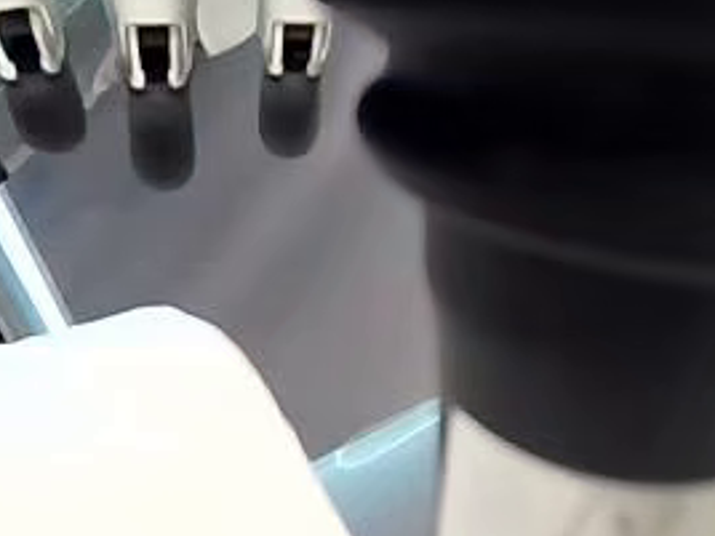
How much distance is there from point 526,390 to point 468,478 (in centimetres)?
1.2

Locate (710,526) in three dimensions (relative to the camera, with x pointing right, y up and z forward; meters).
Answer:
(0.029, -0.021, 0.071)

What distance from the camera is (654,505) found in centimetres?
6.8

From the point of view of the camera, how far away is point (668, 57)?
0.168 ft

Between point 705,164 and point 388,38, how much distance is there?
23mm

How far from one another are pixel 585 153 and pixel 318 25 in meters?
0.111

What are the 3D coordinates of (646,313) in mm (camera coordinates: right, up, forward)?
(20, -3, 61)

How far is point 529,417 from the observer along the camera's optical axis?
0.067 metres

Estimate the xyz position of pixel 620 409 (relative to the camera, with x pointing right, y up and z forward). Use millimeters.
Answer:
(20, -11, 65)

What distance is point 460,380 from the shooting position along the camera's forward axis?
7.0cm

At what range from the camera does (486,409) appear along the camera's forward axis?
0.069m

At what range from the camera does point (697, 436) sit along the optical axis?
0.065m

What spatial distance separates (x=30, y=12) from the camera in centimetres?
14.0

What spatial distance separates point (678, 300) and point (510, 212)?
13 millimetres

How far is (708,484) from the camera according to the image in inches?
2.68

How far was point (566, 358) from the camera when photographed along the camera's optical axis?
0.064 metres
